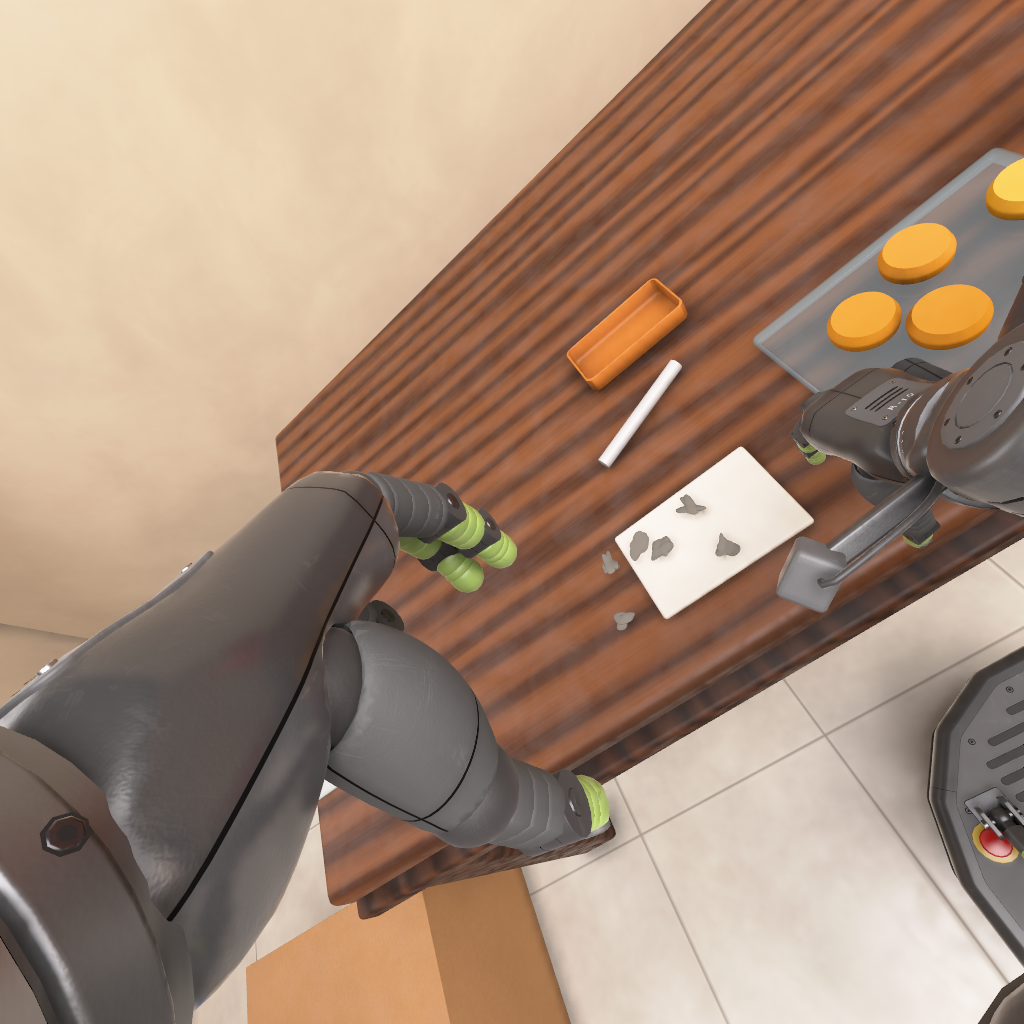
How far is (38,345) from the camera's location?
1.371 meters

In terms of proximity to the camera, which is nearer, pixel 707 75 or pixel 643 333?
pixel 643 333

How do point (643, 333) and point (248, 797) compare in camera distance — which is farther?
point (643, 333)

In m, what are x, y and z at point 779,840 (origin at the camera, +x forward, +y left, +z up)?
(1.045, -0.526, -0.646)

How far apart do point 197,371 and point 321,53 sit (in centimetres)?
87.2

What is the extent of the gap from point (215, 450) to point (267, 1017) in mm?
1499

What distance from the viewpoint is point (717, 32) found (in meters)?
0.924

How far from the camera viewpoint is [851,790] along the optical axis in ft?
3.321

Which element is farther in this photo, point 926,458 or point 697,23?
point 697,23

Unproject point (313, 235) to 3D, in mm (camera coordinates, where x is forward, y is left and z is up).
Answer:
(1413, 528, 735)

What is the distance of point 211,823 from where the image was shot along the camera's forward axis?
0.206 ft

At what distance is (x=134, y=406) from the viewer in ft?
5.140

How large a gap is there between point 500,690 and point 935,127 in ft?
2.784

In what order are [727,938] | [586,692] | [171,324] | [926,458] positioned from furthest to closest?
1. [171,324]
2. [727,938]
3. [586,692]
4. [926,458]

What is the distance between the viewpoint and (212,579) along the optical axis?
91 mm

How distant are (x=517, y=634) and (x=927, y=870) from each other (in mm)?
876

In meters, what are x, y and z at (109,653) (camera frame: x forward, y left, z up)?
(0.072, 0.055, -0.019)

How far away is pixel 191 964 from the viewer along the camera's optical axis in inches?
2.38

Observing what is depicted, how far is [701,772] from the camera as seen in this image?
45.89 inches

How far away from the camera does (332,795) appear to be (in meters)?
0.756

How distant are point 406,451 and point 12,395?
4.131 ft

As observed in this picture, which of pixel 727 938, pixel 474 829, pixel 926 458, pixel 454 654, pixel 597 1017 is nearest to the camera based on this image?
pixel 474 829

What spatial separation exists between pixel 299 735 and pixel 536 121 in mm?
1707
